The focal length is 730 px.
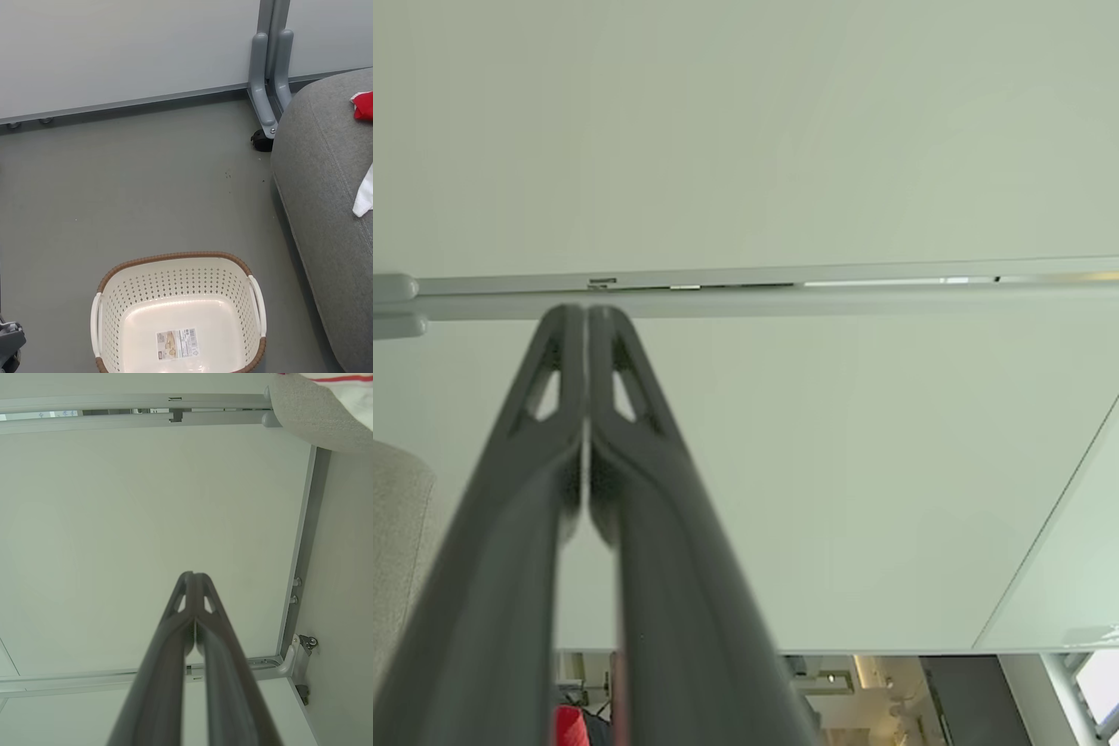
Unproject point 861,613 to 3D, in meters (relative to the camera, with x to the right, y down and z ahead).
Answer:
(0.215, 0.463, 1.576)

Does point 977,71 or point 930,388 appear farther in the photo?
point 930,388

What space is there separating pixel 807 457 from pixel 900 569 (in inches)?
15.21

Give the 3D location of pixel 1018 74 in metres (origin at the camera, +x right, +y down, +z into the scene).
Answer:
(0.278, -0.309, 0.803)

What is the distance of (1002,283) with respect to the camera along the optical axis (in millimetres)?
1010

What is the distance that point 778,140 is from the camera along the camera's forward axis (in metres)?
0.812

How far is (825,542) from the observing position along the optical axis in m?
1.389

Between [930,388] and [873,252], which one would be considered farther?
[930,388]

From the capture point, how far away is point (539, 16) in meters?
0.670

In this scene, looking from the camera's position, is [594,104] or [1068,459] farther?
[1068,459]

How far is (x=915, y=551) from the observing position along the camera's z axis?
1.436 m

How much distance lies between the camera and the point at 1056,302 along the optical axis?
41.08 inches

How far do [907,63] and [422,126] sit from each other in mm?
515

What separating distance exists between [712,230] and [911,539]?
0.757 m

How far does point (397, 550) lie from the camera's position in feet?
1.990

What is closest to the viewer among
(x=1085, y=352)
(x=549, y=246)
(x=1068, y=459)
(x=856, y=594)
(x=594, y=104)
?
(x=594, y=104)

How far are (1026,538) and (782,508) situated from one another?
44.2cm

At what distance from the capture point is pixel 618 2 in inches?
26.55

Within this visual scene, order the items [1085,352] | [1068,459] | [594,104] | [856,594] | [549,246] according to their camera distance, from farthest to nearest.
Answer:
[856,594] → [1068,459] → [1085,352] → [549,246] → [594,104]

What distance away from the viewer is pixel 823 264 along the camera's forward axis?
0.948 meters

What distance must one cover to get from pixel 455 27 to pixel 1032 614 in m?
1.521

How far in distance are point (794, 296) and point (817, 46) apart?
12.93 inches

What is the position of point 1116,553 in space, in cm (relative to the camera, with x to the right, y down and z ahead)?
(64.0, 31.0, 150.9)
